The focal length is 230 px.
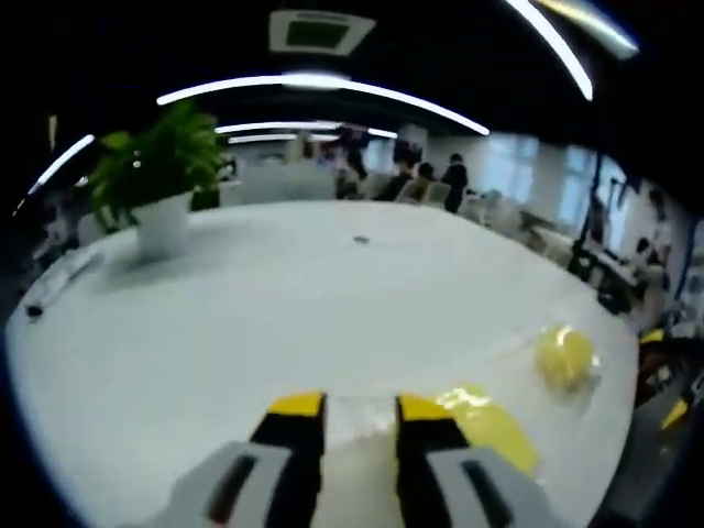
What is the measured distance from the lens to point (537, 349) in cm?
23.1

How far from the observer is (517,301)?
0.34 m

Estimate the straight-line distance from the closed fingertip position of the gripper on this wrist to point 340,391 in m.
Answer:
0.06

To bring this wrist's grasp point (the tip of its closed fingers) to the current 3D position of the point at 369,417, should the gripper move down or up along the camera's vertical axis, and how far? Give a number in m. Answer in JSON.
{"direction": "down", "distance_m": 0.048}

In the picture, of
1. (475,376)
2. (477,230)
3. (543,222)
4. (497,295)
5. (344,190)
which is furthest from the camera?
(543,222)

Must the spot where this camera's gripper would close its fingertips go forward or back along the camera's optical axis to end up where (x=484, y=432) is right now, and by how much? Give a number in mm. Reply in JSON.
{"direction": "back", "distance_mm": 20}

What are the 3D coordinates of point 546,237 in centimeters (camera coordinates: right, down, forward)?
(168.7, -46.3, 157.7)

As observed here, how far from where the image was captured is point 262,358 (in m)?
0.19

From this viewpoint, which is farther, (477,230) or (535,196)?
(535,196)

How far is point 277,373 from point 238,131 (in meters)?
6.16

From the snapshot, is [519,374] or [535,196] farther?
[535,196]

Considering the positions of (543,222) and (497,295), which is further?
(543,222)

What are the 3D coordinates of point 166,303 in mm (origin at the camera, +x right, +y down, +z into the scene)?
(-271, 21, 234)

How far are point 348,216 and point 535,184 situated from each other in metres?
4.45

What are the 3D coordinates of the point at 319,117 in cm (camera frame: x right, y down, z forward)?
(-104.8, -421.1, 448.6)

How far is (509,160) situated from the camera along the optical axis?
3454mm

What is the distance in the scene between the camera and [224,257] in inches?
14.55

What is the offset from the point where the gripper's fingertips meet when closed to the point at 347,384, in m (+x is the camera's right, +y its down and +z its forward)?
(-0.010, 0.031, 0.057)

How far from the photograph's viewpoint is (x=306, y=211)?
0.73 m

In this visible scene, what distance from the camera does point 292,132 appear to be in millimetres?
4493

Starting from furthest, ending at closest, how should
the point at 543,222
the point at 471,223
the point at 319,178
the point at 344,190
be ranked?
the point at 543,222 > the point at 344,190 > the point at 319,178 > the point at 471,223

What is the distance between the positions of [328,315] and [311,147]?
255.8 cm

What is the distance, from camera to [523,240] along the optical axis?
11.804ft

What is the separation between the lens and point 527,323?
0.28m

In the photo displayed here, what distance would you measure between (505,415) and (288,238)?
48.8 cm

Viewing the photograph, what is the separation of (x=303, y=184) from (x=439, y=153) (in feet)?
18.00

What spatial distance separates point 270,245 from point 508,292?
0.47m
